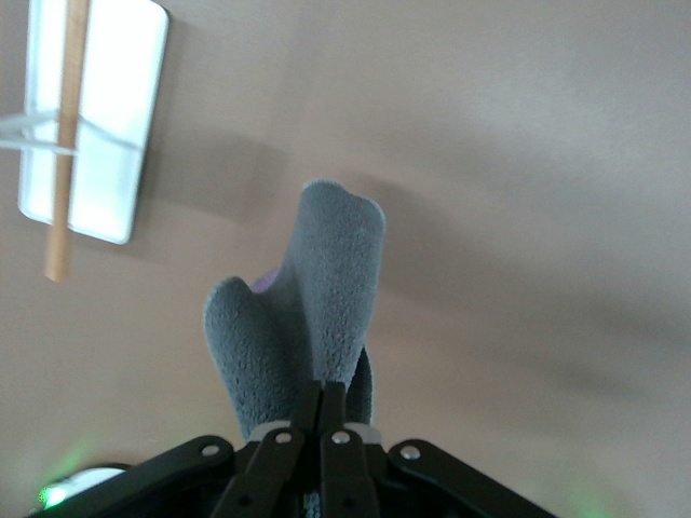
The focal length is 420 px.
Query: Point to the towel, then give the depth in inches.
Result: (313,301), 7.3 in
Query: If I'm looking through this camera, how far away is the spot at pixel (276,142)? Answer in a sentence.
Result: The distance from the camera to the spot at pixel (276,142) is 16.8 in.
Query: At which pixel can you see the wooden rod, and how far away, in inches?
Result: (66,141), 12.4 in
